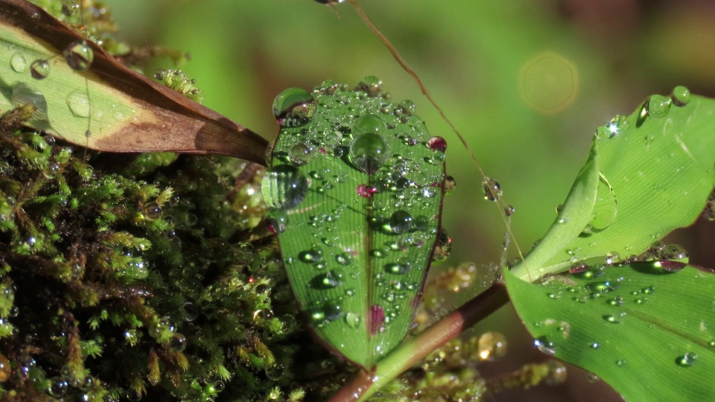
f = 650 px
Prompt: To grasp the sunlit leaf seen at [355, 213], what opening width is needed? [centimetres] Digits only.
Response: 1.5

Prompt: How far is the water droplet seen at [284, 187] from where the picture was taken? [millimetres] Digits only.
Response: 55

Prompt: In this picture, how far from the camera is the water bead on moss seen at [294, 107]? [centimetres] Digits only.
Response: 5.9

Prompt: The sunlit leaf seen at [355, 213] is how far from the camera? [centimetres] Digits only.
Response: 5.5

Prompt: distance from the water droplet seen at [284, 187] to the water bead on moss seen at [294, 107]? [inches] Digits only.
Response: 0.3

